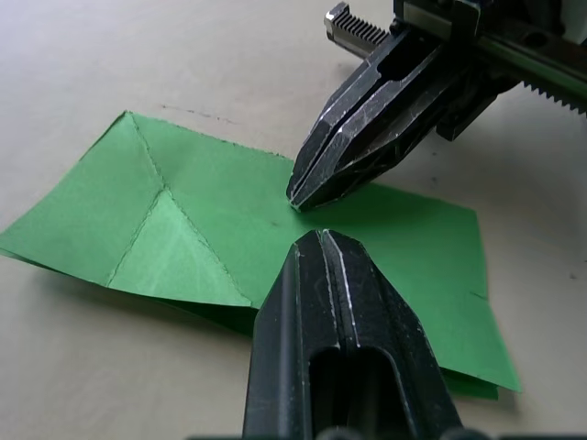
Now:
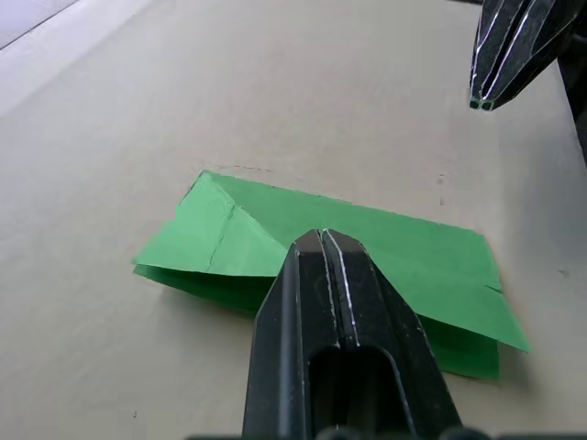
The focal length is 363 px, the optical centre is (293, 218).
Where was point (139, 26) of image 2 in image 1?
out of view
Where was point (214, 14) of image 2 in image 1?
out of view
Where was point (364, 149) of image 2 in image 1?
hidden
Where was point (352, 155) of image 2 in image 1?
hidden
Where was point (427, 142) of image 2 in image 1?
hidden
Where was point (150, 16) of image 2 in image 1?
out of view
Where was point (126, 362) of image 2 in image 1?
out of view
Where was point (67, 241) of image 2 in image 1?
out of view
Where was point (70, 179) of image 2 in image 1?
out of view
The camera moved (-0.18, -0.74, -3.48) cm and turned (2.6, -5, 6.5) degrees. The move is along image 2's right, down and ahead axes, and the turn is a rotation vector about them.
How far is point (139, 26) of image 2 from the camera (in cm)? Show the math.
In image 1: out of view, so can't triangulate
Depth ≈ 25.4 cm
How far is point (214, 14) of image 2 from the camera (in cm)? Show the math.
In image 1: out of view, so can't triangulate
Depth ≈ 27.1 cm
